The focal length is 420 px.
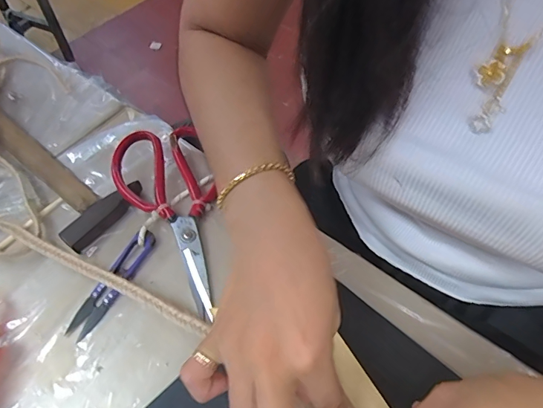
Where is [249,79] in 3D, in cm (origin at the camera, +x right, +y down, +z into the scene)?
(-1.7, -9.4, 31.7)

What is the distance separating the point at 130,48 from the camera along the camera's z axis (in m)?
1.717

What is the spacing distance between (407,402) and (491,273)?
0.110 m

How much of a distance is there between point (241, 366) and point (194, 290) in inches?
4.69

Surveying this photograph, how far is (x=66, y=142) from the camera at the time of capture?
1.453 feet

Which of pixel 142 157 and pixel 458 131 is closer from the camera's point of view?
pixel 458 131

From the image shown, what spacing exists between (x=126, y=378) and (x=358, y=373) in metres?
0.168

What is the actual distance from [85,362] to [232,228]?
0.162m

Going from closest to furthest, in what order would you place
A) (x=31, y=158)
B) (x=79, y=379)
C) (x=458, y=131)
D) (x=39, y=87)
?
(x=458, y=131) < (x=79, y=379) < (x=31, y=158) < (x=39, y=87)

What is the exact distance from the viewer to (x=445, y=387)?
0.801ft

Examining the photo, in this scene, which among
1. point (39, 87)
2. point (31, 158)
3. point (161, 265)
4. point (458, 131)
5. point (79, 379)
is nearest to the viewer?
point (458, 131)

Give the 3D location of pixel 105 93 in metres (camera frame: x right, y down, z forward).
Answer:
(-0.192, -0.128, 0.482)

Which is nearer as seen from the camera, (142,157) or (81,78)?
(142,157)

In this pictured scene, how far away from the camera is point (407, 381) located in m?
0.285

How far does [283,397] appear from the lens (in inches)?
8.65

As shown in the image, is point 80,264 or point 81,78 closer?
point 80,264

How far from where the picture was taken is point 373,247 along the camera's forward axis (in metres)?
0.358

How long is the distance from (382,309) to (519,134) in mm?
197

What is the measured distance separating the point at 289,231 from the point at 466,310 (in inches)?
7.18

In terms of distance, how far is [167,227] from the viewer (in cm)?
38.0

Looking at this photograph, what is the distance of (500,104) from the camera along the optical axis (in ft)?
0.627

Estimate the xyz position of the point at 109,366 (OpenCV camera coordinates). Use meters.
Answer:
(-0.121, 0.122, 0.313)

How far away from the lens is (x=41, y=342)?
0.323 m
